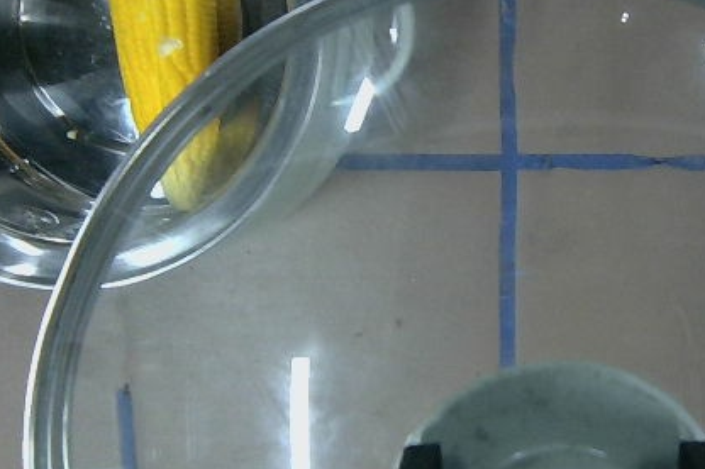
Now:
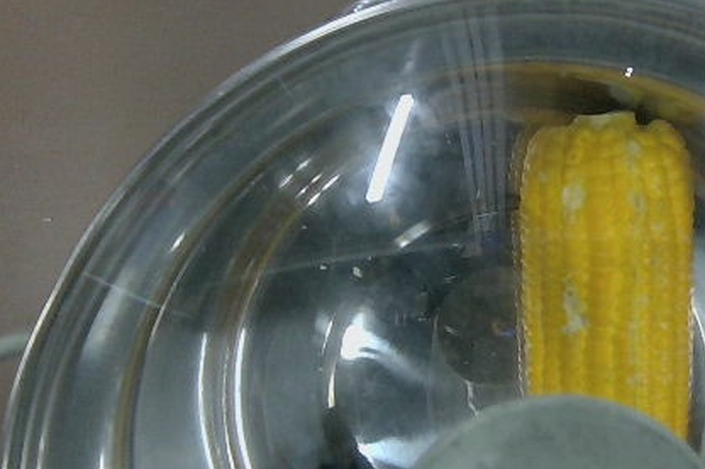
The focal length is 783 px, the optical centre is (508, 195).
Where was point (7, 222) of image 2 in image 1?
out of view
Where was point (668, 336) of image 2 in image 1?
out of view
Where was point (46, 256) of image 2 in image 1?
out of view
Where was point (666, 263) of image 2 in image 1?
out of view
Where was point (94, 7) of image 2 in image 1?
out of view
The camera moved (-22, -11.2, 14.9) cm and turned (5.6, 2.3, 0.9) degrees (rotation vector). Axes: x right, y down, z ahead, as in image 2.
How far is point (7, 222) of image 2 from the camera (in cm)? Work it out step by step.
In image 1: out of view, so can't triangulate
Depth ≈ 30.5 cm
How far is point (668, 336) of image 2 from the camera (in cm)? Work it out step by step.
In image 1: out of view, so can't triangulate
Depth ≈ 22.2 cm
